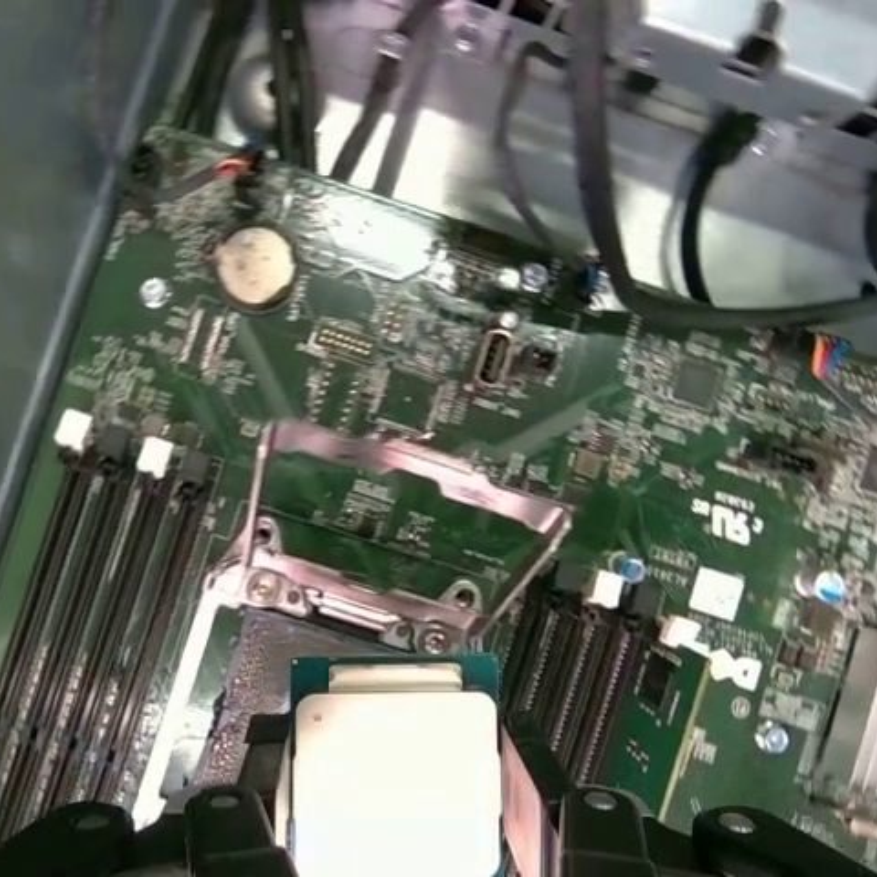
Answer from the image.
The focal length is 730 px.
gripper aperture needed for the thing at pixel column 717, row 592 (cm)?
1.4 cm
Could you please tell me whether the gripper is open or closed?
Closed around a processor chip
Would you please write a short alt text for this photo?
A gripper holds a computer processor above a green motherboard with an open socket.
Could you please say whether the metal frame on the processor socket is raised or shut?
The metal frame is raised open.
